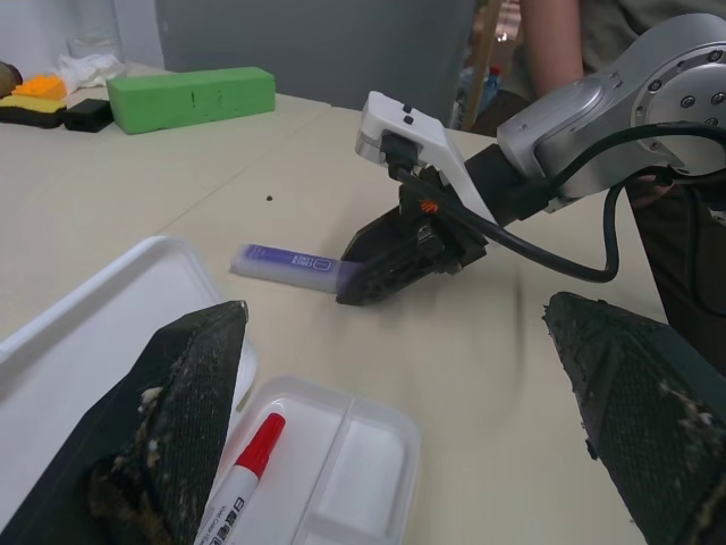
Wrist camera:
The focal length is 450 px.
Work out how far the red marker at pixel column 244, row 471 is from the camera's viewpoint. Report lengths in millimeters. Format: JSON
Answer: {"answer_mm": 200}
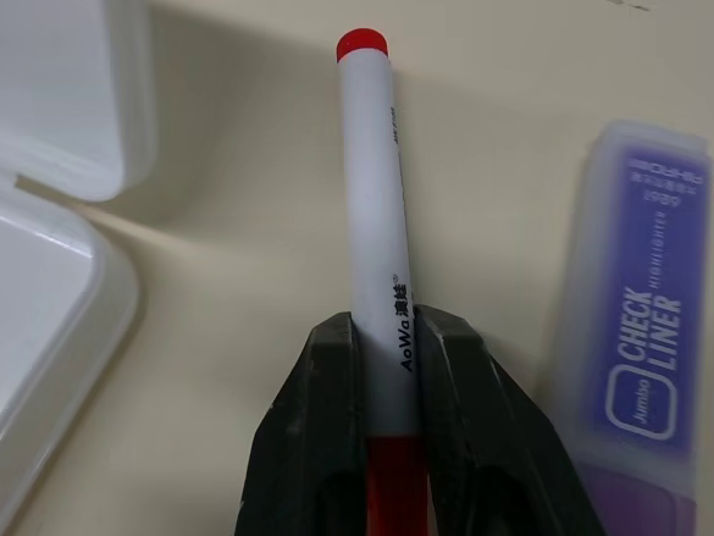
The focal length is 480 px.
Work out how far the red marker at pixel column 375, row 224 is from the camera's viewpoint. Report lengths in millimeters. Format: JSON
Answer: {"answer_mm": 100}
